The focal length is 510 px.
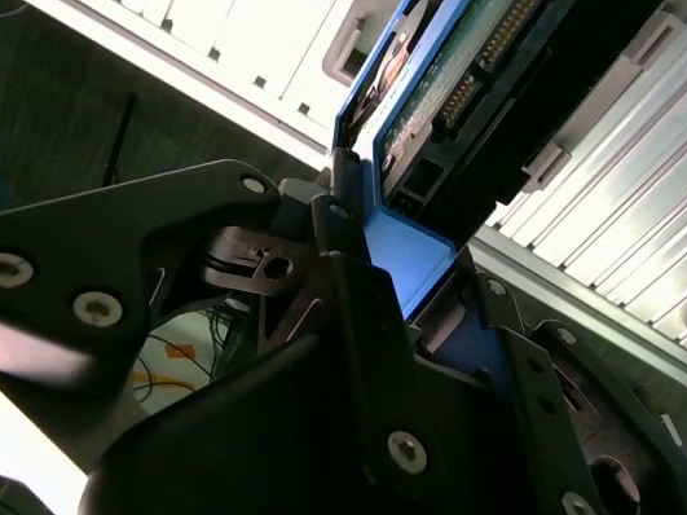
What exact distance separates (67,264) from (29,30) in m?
1.42

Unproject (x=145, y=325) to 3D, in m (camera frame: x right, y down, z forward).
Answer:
(-0.027, 0.009, 0.072)

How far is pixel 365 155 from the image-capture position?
0.16 meters

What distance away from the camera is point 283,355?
8.1 cm

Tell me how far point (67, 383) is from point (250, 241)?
0.153 feet

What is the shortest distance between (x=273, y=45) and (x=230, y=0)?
0.142 ft

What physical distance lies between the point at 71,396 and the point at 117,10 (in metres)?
0.39

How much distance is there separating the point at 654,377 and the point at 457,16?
1859mm

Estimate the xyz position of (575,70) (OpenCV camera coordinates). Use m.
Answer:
(0.050, -0.040, 0.107)

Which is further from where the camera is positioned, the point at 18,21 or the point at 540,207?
the point at 18,21

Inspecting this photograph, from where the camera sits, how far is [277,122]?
0.42 m

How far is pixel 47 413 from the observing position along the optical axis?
6.6 centimetres

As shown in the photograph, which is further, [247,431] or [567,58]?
[567,58]

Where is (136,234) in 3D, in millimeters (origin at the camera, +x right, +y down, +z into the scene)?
(-34, -4, 83)

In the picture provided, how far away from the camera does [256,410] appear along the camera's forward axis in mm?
69

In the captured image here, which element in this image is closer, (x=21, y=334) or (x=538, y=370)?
(x=21, y=334)

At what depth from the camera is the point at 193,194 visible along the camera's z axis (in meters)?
0.10

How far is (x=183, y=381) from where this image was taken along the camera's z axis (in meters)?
1.57

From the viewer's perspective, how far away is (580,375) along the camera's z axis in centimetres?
11.3

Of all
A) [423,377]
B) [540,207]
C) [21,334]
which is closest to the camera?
[21,334]

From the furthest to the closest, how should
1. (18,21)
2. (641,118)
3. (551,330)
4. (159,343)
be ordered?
1. (159,343)
2. (18,21)
3. (641,118)
4. (551,330)

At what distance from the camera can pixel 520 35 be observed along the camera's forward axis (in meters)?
0.11
